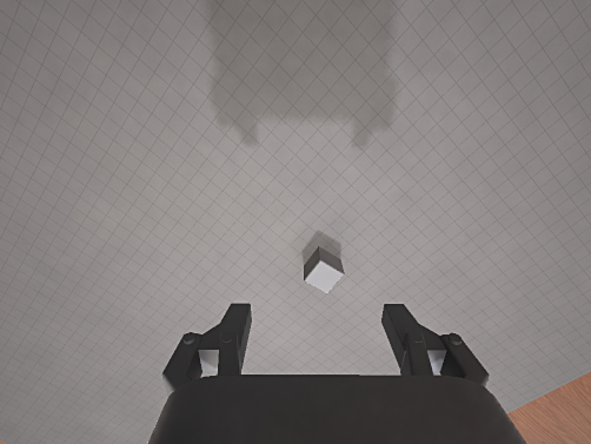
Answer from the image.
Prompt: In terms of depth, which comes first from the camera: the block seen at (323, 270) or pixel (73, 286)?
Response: the block seen at (323, 270)

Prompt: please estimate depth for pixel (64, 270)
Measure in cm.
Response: 24.1cm

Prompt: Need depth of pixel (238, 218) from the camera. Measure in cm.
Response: 21.7cm

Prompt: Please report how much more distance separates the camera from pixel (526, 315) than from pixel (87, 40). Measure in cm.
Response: 7.7cm

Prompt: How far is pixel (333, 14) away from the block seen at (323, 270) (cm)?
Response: 17.0cm

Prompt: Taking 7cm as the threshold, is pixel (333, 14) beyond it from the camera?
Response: yes

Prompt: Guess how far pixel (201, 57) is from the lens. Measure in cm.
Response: 17.4cm

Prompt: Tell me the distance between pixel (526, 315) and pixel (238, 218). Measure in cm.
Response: 27.8cm

